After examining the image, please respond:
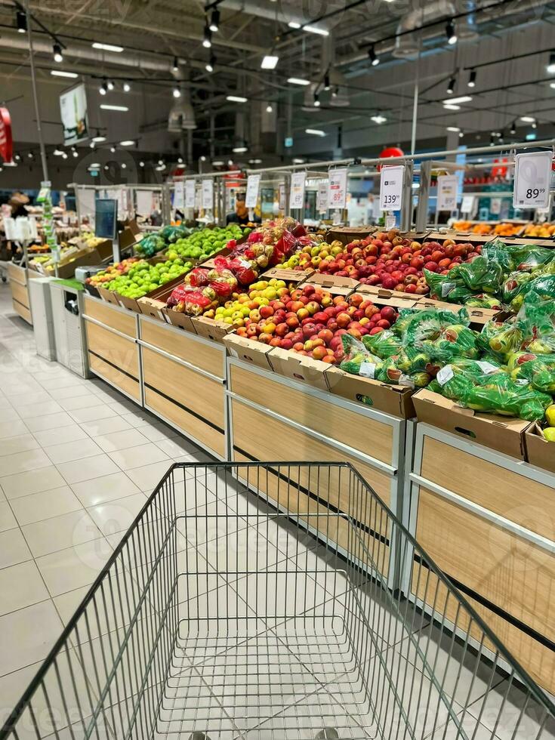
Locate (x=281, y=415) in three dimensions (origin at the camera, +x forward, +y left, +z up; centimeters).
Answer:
(297, -2, -25)

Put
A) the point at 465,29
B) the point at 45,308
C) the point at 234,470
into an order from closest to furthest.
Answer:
1. the point at 234,470
2. the point at 45,308
3. the point at 465,29

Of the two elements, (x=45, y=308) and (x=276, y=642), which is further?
(x=45, y=308)

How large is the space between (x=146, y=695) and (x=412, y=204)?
3.57m

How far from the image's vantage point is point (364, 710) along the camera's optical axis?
1.72 metres

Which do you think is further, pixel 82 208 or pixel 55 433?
pixel 82 208

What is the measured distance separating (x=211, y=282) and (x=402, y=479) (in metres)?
2.30

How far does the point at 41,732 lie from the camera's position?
182 cm

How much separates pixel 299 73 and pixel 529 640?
18.0m

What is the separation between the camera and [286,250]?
4.37 meters

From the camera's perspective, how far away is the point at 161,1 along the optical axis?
11648 mm

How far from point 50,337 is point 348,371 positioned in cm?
496

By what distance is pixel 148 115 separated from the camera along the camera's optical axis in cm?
2173

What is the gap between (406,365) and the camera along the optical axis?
2.32m

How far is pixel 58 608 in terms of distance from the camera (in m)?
2.41

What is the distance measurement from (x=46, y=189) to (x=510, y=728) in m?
6.69

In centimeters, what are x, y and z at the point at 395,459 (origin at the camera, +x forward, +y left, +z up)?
(230, -50, -38)

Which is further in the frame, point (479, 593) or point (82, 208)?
point (82, 208)

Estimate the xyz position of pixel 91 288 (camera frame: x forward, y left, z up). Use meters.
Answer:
(5.51, 1.91, 0.83)

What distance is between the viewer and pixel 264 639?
2037 mm

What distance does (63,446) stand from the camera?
4109 mm

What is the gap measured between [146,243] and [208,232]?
2.45ft

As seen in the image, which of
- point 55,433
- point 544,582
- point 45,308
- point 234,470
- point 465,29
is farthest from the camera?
point 465,29
